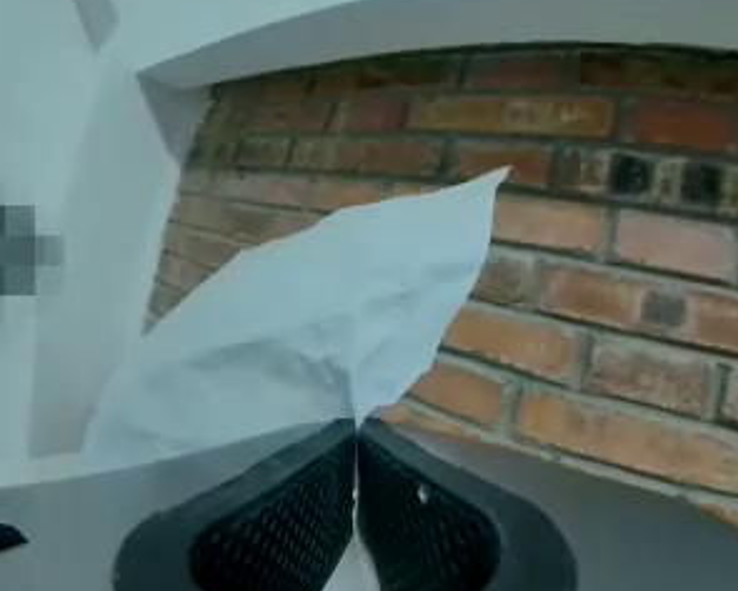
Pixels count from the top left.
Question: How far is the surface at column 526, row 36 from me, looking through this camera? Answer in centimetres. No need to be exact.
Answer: 30

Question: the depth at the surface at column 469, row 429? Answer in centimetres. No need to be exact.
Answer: 37

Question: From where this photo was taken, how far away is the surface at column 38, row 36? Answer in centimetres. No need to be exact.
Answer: 46

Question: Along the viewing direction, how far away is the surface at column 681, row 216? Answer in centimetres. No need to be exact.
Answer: 28

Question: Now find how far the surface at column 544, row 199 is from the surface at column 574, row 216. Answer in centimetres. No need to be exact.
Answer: 3

